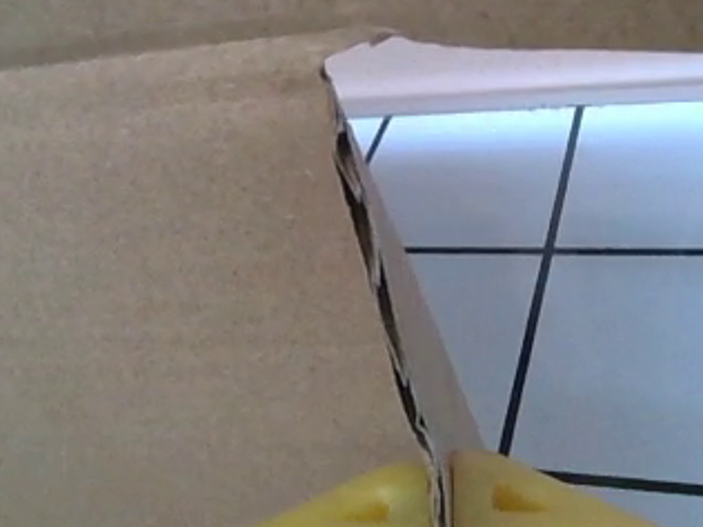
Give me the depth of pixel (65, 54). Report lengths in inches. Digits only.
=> 3.0
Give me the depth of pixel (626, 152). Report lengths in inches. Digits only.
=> 14.8
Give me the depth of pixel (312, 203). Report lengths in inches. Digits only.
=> 3.2
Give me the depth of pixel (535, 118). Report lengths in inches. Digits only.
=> 16.3
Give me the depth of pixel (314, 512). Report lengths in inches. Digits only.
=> 3.2
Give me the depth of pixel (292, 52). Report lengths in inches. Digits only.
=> 2.7
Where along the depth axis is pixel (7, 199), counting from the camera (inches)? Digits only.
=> 3.7
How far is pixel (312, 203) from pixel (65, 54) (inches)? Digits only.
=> 1.0
